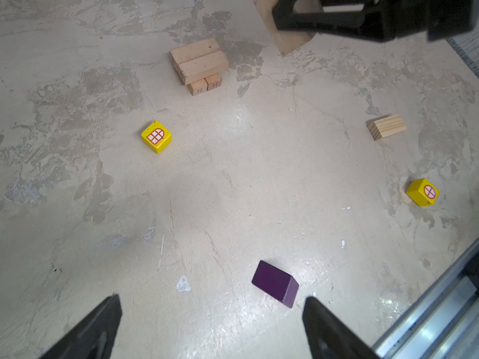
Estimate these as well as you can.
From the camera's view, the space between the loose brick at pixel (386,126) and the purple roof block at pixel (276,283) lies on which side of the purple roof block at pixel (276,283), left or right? right
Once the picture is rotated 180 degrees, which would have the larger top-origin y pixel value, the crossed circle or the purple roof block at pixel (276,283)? the crossed circle
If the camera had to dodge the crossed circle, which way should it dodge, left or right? left
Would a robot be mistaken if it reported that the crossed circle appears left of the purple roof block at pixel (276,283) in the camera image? yes
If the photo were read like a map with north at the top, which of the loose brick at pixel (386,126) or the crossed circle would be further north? the loose brick
